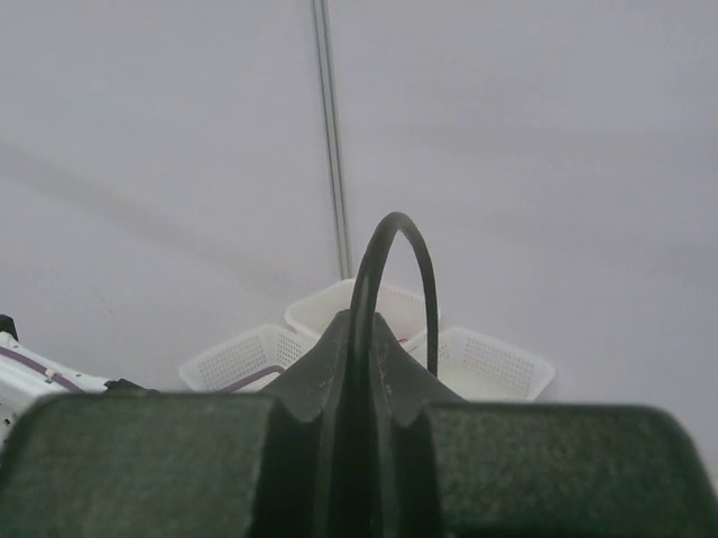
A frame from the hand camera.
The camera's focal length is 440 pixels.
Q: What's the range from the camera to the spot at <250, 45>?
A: 89.1 cm
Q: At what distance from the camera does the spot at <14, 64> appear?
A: 65.8 cm
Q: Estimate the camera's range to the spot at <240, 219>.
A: 99.3 cm
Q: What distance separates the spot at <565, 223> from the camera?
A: 76.6 cm
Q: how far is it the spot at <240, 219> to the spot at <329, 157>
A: 28.2 cm
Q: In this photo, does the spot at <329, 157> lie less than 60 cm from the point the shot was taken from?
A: No
